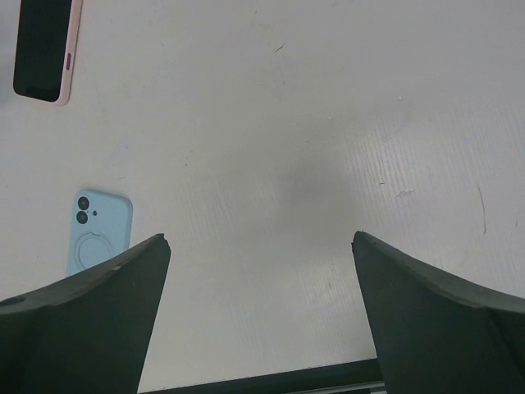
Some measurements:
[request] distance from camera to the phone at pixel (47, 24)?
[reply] Roughly 37.3 cm from the viewpoint.
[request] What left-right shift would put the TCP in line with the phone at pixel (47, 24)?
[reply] That's 25.3 cm left.
